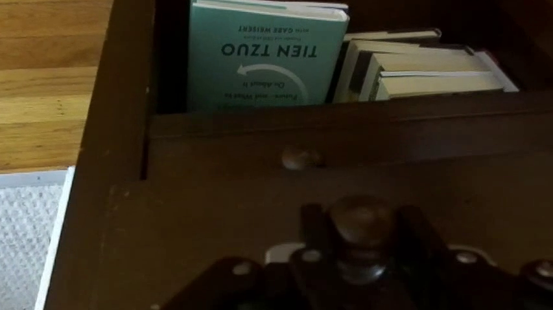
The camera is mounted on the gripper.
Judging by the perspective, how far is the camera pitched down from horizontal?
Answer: About 47°.
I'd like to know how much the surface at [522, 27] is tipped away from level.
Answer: About 89°.
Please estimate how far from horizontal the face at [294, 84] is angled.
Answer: About 3°.
